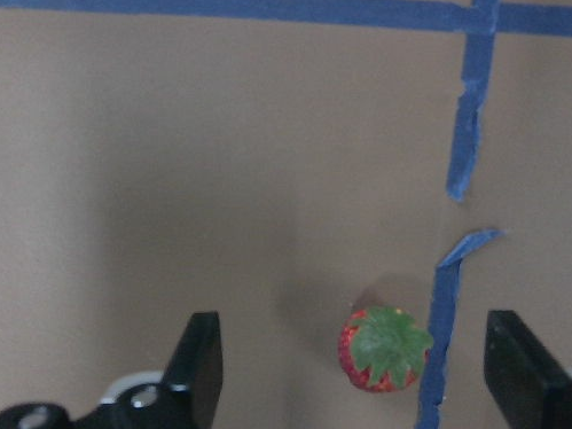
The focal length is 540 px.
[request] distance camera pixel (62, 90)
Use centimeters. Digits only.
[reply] 19.0
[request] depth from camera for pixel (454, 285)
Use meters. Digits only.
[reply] 0.198
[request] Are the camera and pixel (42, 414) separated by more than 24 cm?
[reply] No.
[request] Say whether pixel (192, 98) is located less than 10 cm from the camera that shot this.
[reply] No.
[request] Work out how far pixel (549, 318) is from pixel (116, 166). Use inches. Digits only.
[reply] 6.7
